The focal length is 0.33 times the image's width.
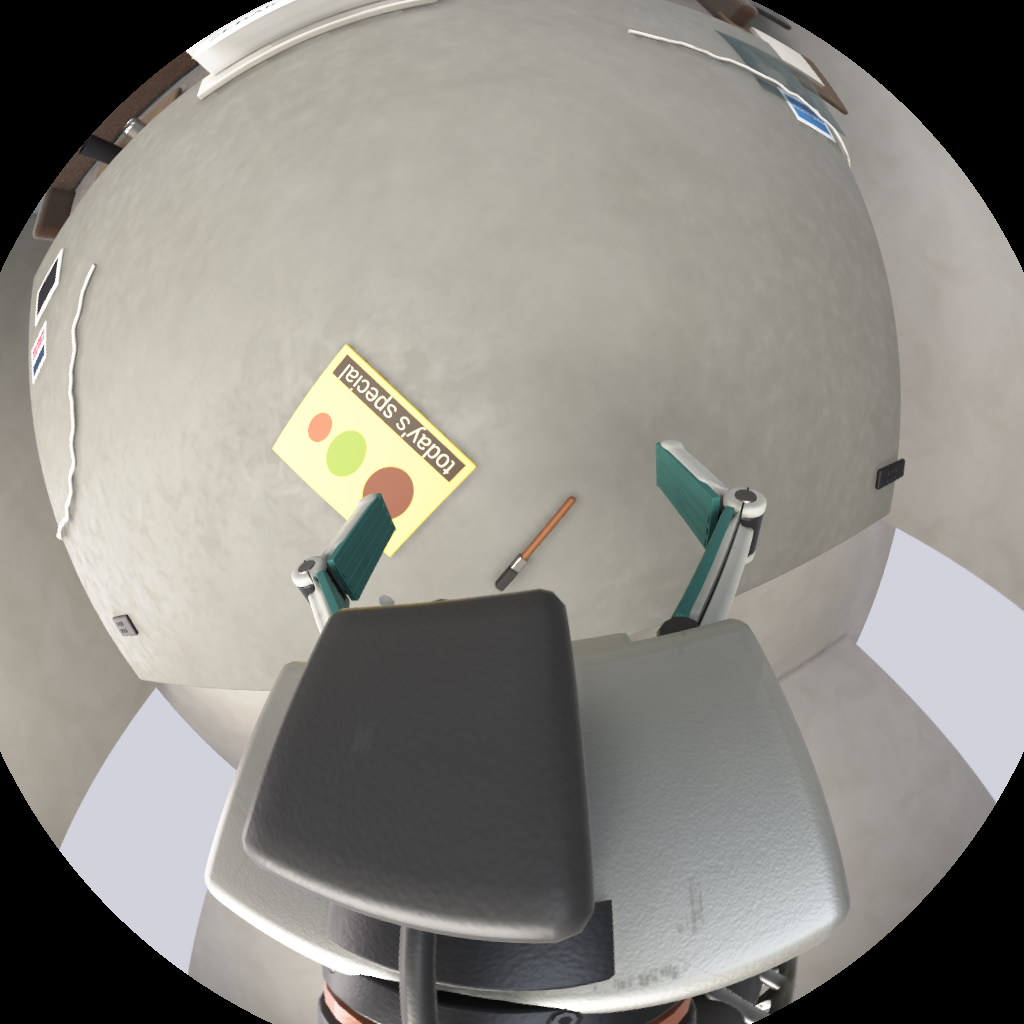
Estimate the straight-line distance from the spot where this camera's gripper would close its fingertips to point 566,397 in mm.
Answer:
323

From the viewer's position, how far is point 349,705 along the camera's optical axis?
2.7cm

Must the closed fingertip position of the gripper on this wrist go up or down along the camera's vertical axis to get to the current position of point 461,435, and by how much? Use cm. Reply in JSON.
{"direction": "up", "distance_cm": 9.2}

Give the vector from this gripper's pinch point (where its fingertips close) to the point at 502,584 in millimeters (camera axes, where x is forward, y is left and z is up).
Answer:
(351, 18, -126)

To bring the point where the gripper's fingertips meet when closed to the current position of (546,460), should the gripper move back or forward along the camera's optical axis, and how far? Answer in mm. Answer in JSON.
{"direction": "forward", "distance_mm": 308}

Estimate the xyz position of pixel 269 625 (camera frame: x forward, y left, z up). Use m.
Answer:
(0.547, 0.496, -0.232)

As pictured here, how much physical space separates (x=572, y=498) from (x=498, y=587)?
0.587 feet

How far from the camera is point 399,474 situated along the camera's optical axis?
1.521 feet

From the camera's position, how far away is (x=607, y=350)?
0.430m

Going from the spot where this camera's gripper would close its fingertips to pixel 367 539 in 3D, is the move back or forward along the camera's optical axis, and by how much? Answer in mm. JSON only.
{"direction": "back", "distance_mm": 19}

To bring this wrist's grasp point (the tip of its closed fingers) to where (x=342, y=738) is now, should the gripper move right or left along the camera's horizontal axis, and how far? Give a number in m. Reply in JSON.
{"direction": "left", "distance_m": 0.018}

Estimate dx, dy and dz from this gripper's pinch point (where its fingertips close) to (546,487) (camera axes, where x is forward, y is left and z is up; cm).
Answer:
(32.2, -4.8, 2.3)

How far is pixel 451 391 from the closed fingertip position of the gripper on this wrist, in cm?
31.5

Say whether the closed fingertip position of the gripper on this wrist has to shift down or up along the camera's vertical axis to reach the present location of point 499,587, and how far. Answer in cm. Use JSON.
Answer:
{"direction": "down", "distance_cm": 13.1}

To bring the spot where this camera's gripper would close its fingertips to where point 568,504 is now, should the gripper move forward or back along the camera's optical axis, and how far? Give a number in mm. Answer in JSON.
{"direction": "forward", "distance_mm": 322}

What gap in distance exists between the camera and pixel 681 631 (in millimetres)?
51

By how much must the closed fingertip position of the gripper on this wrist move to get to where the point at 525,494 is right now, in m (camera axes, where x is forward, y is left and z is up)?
(0.323, -0.017, 0.013)

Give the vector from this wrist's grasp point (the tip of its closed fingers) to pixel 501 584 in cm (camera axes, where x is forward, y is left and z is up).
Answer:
(35.1, 1.9, -12.6)
